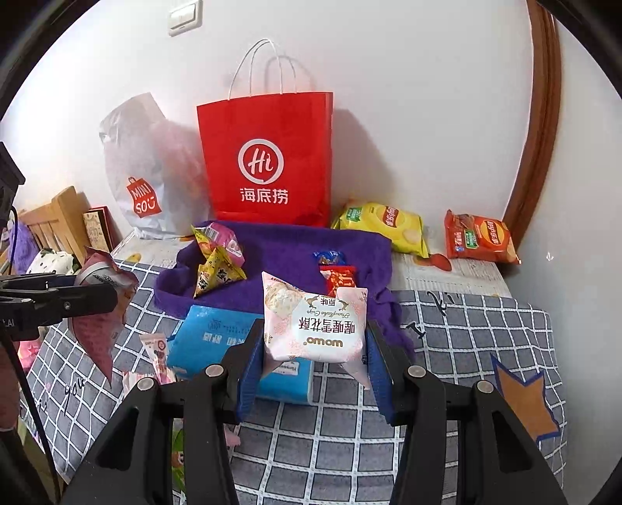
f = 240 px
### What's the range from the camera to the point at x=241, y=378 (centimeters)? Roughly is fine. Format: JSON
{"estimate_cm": 7}

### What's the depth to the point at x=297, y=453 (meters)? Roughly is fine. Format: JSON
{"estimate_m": 0.19}

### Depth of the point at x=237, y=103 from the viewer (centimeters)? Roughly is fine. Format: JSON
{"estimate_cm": 31}

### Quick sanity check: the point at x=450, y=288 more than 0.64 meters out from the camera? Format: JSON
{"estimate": false}

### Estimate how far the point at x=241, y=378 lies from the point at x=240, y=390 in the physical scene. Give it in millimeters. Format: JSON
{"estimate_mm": 5}

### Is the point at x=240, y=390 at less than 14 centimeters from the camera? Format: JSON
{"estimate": true}

